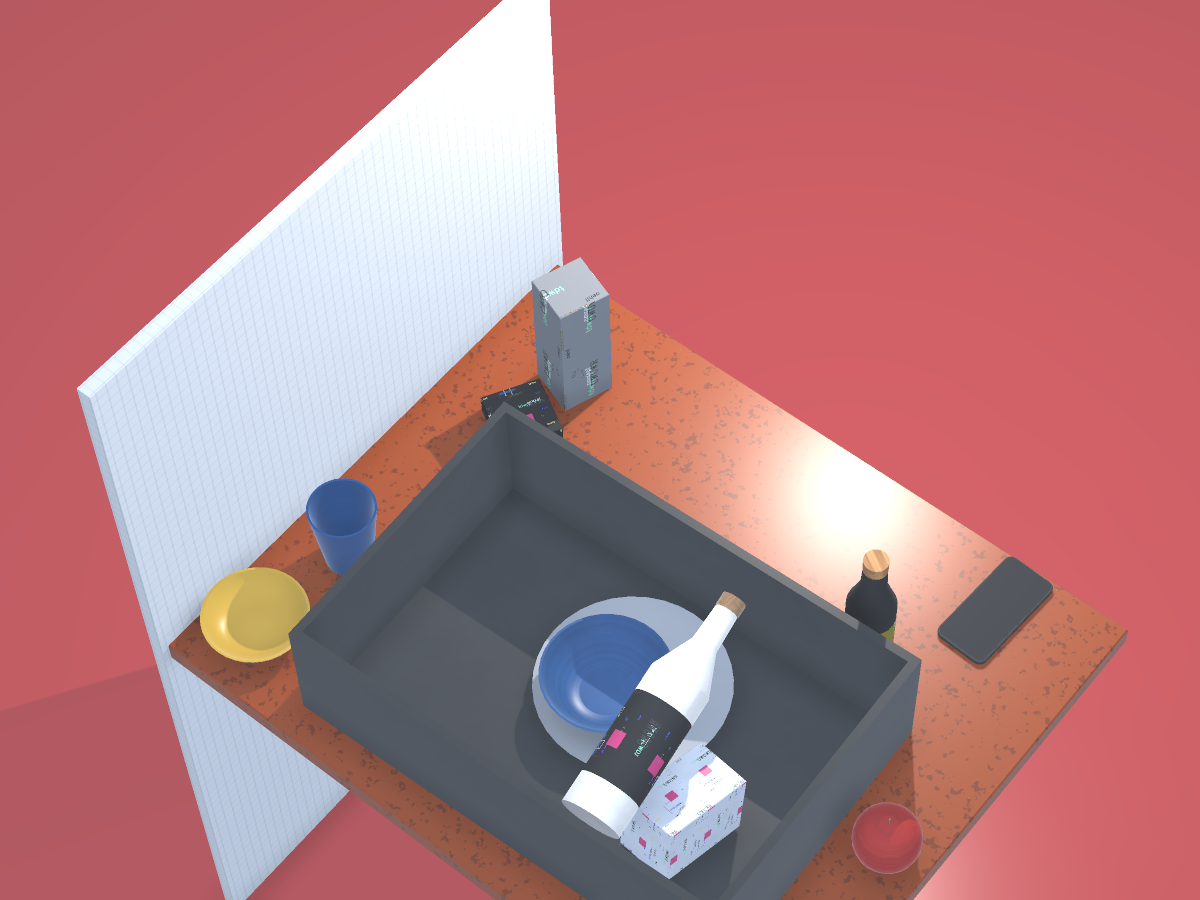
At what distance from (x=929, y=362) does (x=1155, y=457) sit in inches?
15.09

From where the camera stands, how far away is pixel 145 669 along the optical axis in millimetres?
4411

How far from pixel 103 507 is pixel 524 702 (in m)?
1.254

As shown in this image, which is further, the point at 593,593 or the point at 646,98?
the point at 646,98

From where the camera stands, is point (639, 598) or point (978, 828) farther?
point (978, 828)

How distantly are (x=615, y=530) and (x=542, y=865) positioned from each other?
43.4cm

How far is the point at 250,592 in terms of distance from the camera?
3.620m

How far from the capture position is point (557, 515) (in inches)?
144.72

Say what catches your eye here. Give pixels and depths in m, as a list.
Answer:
- box (572, 333): 3.645 m
- cup (342, 521): 3.647 m

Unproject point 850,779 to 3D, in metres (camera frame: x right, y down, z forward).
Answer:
(0.284, 0.373, 3.374)

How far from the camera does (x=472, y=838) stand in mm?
3440

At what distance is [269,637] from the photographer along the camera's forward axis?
11.779 ft

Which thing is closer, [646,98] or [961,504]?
[961,504]

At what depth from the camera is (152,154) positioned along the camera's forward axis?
4960 mm

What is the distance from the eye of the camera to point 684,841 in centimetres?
334.2

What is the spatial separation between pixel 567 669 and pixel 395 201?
1.937ft

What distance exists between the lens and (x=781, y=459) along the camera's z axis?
3723mm

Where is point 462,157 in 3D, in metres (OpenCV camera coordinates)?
(-0.163, -0.347, 3.527)
